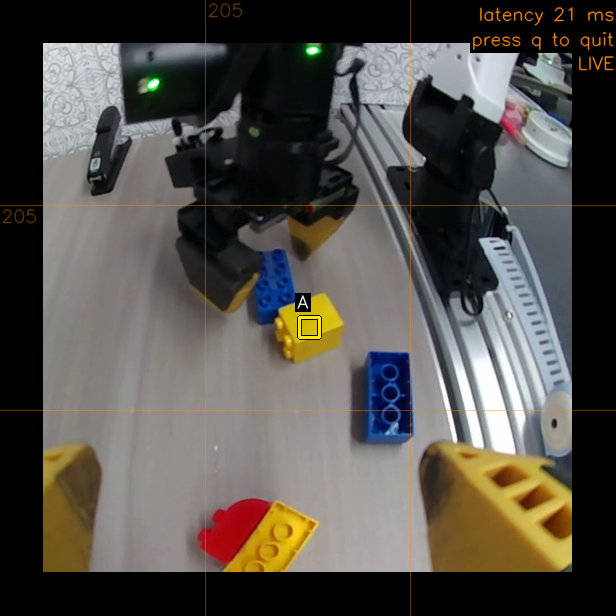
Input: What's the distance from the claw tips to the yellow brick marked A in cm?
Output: 17.2
